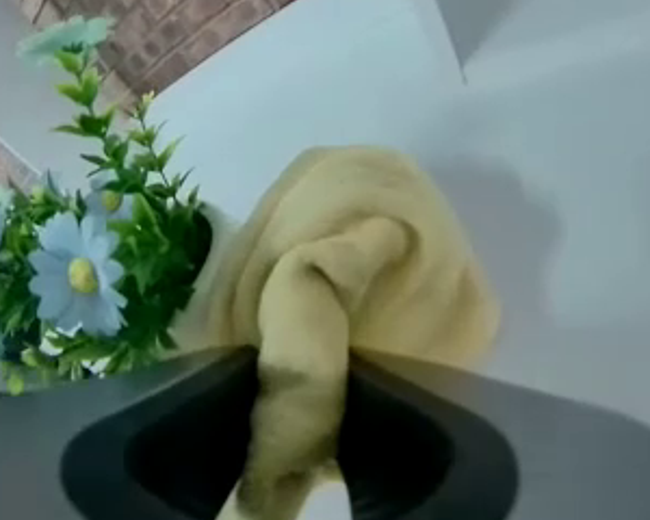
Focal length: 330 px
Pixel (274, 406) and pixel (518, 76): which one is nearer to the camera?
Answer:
pixel (274, 406)
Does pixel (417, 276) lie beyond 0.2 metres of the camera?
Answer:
No
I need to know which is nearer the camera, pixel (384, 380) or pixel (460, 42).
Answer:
pixel (384, 380)
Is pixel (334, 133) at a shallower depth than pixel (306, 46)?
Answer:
Yes
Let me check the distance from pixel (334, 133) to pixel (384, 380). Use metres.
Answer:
0.225
